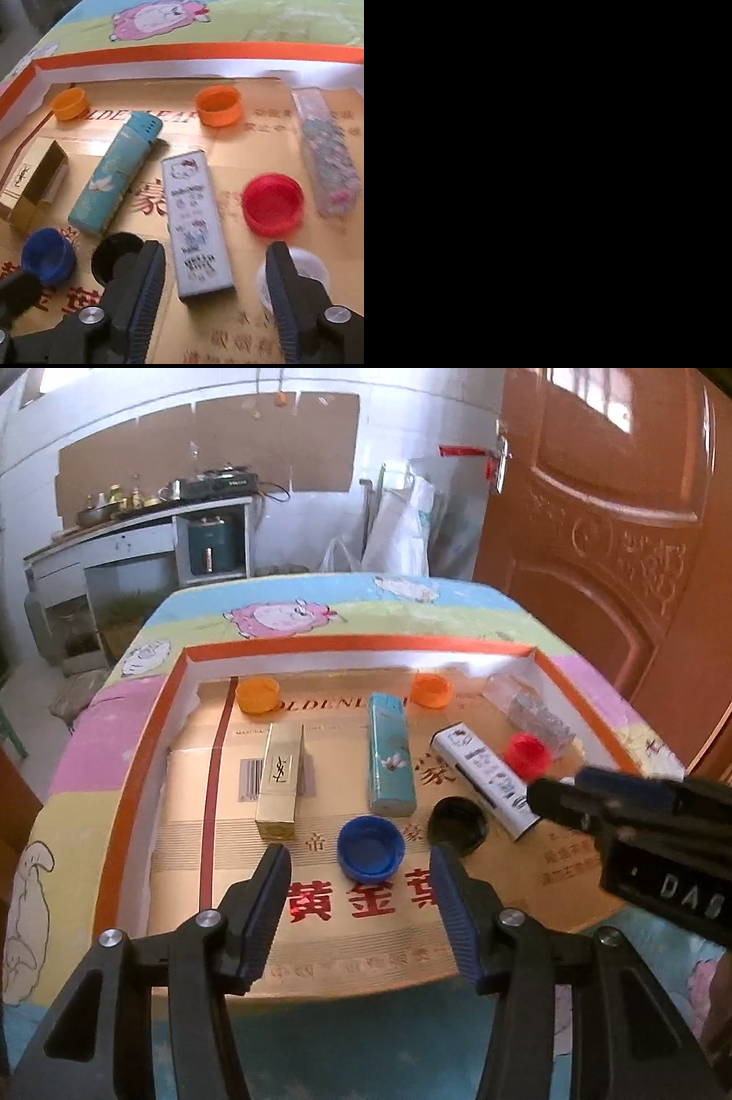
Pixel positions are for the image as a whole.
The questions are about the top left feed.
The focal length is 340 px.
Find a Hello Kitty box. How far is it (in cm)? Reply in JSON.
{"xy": [197, 226], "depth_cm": 15.6}
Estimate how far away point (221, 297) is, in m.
0.144
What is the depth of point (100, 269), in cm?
15.1
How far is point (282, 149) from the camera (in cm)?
19.4
